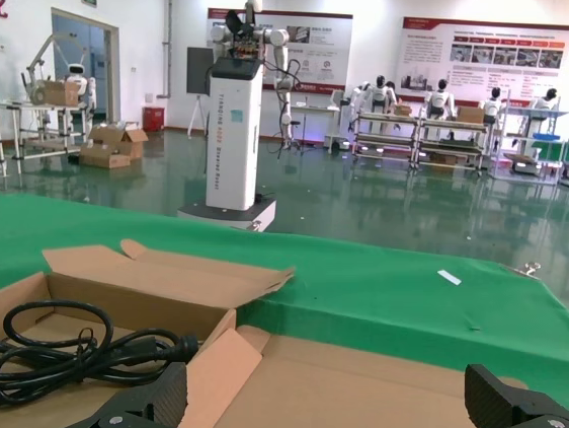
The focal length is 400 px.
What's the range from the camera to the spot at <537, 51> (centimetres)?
562.9
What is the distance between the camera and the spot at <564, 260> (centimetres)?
290.2
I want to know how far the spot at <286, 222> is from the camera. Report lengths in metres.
3.280
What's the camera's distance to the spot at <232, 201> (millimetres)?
2651
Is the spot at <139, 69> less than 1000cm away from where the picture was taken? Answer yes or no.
Yes
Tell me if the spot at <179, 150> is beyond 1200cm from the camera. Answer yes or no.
No
